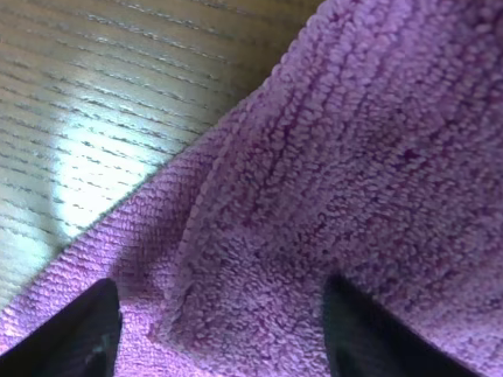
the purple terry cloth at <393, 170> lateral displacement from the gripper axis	right: 4 cm
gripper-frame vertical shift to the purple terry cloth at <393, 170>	up: 3 cm
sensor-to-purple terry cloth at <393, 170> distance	9 cm
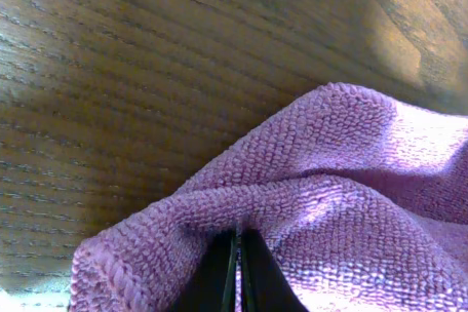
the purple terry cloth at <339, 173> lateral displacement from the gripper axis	right: 3 cm
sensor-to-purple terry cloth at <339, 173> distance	10 cm
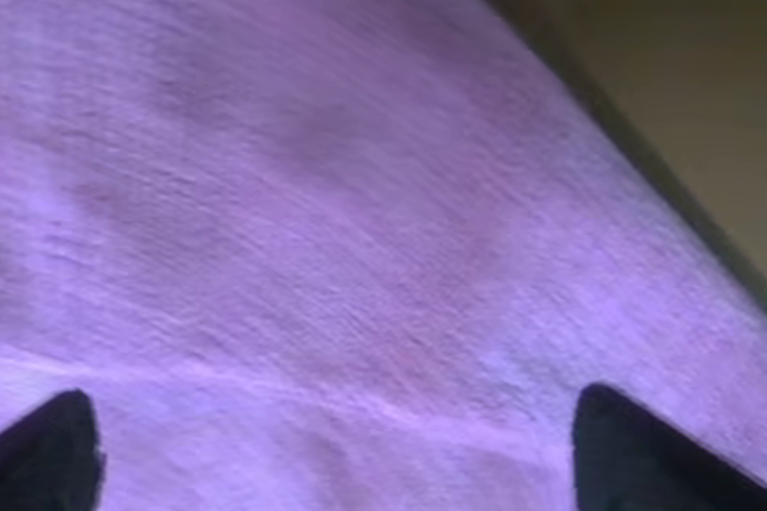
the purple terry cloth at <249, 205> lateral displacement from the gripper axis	left: 2 cm
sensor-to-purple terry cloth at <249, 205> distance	16 cm
